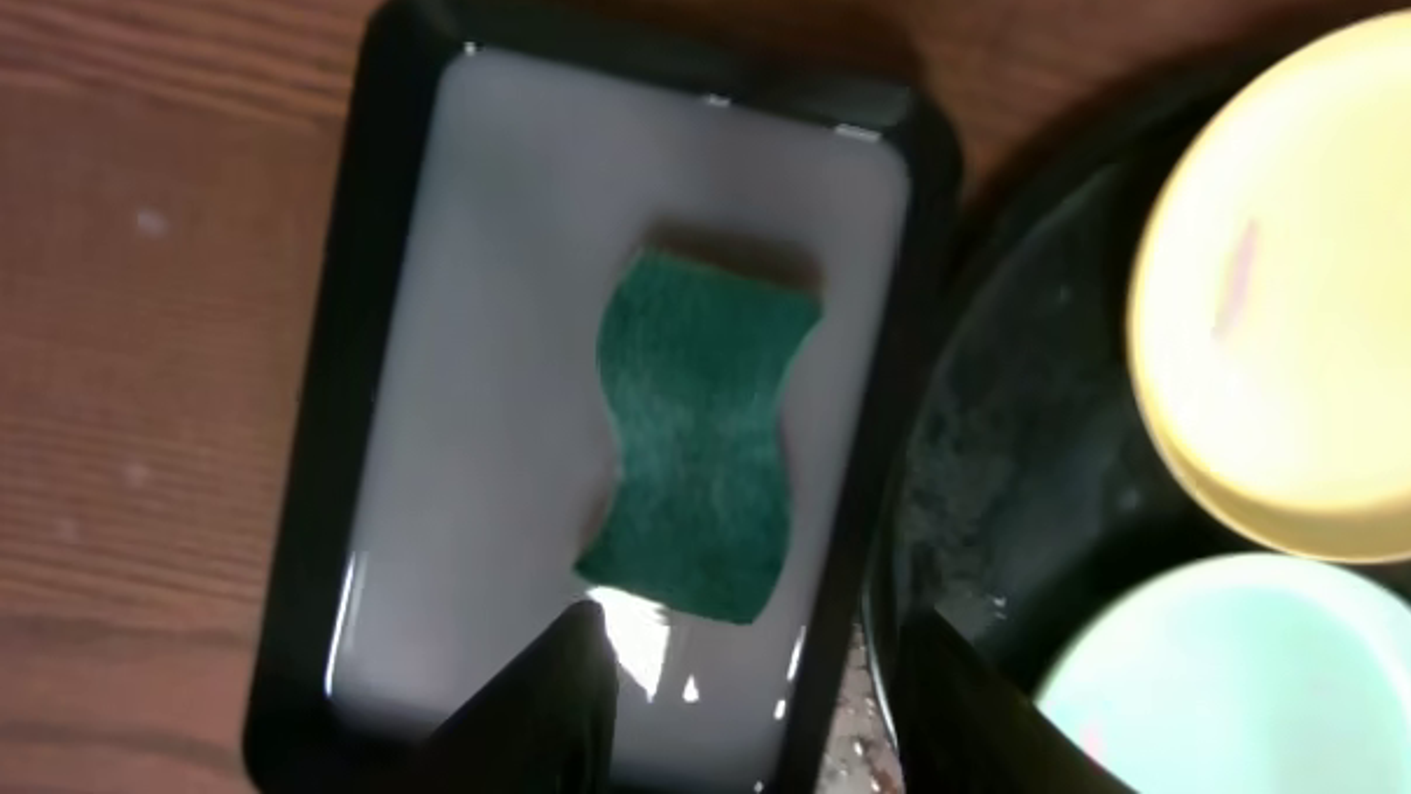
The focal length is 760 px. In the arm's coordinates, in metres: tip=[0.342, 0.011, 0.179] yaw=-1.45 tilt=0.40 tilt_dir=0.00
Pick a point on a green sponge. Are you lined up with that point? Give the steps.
Green sponge: at (701, 433)
Where the gripper would land: (725, 451)
Error right in the image ≈ -0.007 m
Error up in the image ≈ 0.006 m
Image right, in the arm's axes = (cos(yaw), sin(yaw)) = (cos(-1.45), sin(-1.45)) = (0.121, -0.993)
Image up, in the arm's axes = (-sin(yaw), cos(yaw)) = (0.993, 0.121)
Move = error right · image right + error up · image up = -0.007 · (0.121, -0.993) + 0.006 · (0.993, 0.121) = (0.005, 0.008) m
Goal = tip + move = (0.342, 0.011) + (0.005, 0.008) = (0.347, 0.019) m
Length of the move = √(0.005² + 0.008²) = 0.009 m
Lined up (within 0.02 m)? 0.009 < 0.02, so yes
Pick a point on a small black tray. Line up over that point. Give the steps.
Small black tray: at (358, 302)
Where the gripper would land: (725, 451)
Error right in the image ≈ -0.120 m
Error up in the image ≈ 0.048 m
Image right, in the arm's axes = (cos(yaw), sin(yaw)) = (cos(-1.45), sin(-1.45)) = (0.121, -0.993)
Image up, in the arm's axes = (-sin(yaw), cos(yaw)) = (0.993, 0.121)
Move = error right · image right + error up · image up = -0.120 · (0.121, -0.993) + 0.048 · (0.993, 0.121) = (0.033, 0.125) m
Goal = tip + move = (0.342, 0.011) + (0.033, 0.125) = (0.375, 0.136) m
Length of the move = √(0.033² + 0.125²) = 0.129 m
Lined up to begin with (within 0.02 m)? 0.129 ≥ 0.02, so no
